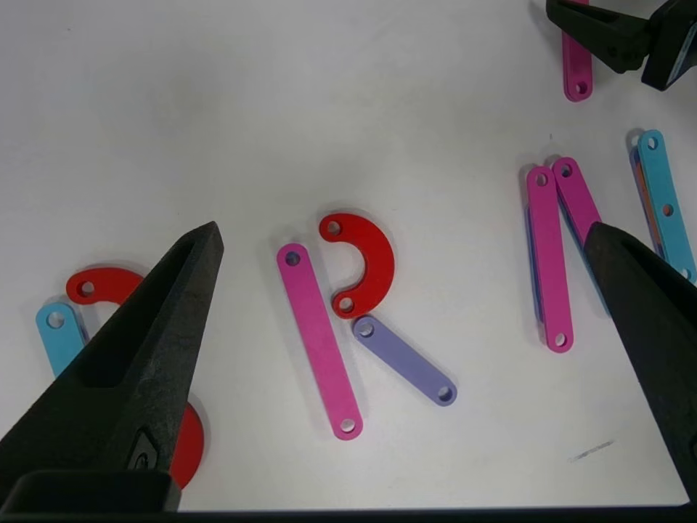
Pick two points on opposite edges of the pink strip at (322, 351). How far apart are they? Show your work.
True size ≈ 13.0 cm
Opposite edges: (288, 245), (351, 439)
Size in pixels = √((351 - 288)² + (439 - 245)²) = 204 px
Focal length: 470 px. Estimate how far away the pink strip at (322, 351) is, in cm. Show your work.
Distance from the camera = focal length · true size / size in pixels = 470 · 13.0 / 204 = 30.0 cm
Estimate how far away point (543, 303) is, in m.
0.326
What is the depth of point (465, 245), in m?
0.323
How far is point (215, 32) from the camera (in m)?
0.292
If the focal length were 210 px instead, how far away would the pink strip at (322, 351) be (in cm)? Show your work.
Distance from the camera = focal length · true size / size in pixels = 210 · 13.0 / 204 = 13.4 cm
